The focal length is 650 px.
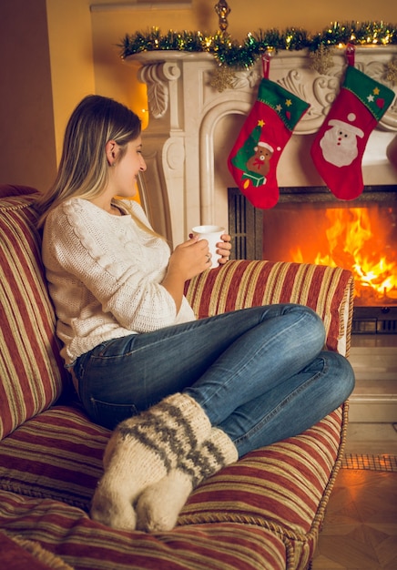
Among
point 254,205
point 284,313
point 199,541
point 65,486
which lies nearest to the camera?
point 199,541

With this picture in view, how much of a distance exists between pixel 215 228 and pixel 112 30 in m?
1.63

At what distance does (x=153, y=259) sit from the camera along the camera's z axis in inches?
66.9

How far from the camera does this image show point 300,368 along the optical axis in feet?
4.89

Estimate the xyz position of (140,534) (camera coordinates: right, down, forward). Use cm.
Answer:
(-9, 40, 104)

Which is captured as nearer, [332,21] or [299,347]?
[299,347]

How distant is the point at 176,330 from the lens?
148 cm

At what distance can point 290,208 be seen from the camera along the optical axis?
3.09 metres

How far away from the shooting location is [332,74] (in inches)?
106

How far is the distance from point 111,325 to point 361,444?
1.25m

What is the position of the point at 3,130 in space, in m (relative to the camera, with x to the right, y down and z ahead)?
(-0.90, -0.71, 3.01)

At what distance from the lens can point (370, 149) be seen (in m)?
2.93

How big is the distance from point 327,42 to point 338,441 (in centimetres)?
171

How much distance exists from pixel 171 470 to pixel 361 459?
1.24 m

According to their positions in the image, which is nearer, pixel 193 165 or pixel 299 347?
pixel 299 347

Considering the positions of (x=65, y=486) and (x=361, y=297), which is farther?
(x=361, y=297)

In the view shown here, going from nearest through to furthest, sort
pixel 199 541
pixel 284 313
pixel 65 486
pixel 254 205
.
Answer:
pixel 199 541
pixel 65 486
pixel 284 313
pixel 254 205

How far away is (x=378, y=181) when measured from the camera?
296cm

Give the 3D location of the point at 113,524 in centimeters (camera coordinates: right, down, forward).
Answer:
(-14, 39, 107)

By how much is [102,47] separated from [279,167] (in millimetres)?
976

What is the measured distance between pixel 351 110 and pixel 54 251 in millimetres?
1653

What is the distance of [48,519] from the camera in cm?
105

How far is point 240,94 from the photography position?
9.07 ft
